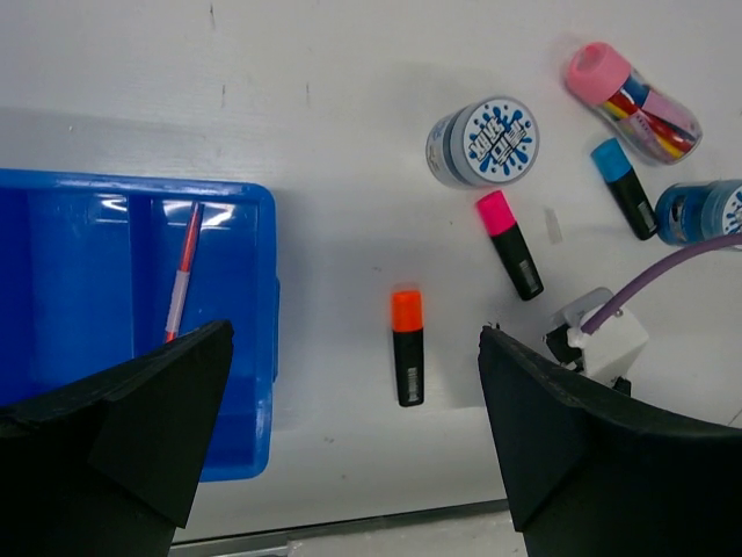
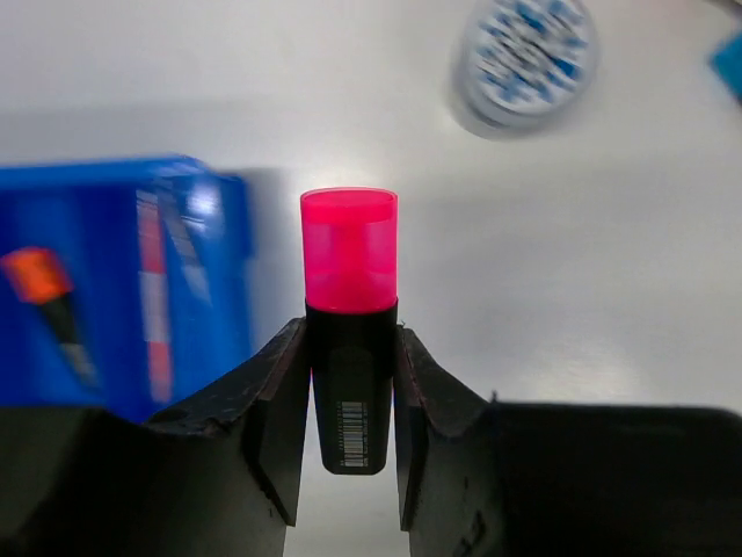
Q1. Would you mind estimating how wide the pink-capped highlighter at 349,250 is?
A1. About 2.6 cm

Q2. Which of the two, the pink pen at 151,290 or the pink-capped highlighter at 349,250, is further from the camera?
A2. The pink pen

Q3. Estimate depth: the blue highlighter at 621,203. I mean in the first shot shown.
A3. About 43.2 cm

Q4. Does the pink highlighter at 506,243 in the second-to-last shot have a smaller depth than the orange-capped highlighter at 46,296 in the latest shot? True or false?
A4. False

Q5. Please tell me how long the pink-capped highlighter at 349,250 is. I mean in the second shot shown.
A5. About 9.1 cm

